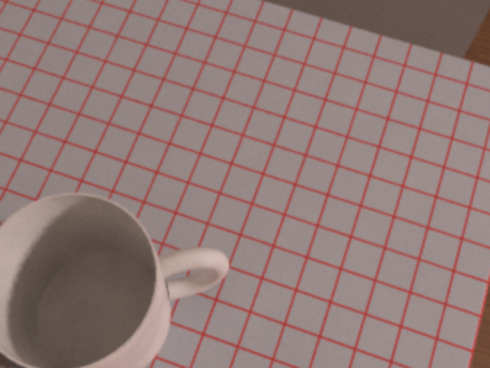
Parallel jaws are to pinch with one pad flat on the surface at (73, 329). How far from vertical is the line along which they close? About 0 degrees.
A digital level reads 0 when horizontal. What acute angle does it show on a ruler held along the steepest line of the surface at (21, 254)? About 88 degrees.
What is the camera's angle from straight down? About 22 degrees.
